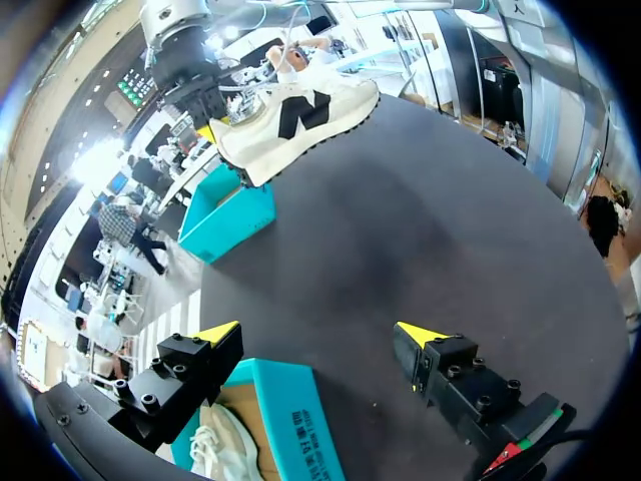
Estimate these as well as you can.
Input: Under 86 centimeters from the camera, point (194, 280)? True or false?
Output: False
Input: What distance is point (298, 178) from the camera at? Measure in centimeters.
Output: Roughly 66.2 centimeters from the viewpoint.
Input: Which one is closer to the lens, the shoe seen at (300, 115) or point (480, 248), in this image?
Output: the shoe seen at (300, 115)
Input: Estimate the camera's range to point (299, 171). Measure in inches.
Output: Point (299, 171) sits about 27.0 inches away.
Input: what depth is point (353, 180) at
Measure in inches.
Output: I'd say 21.2 inches.
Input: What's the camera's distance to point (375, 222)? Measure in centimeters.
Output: It's 43.4 centimeters away.
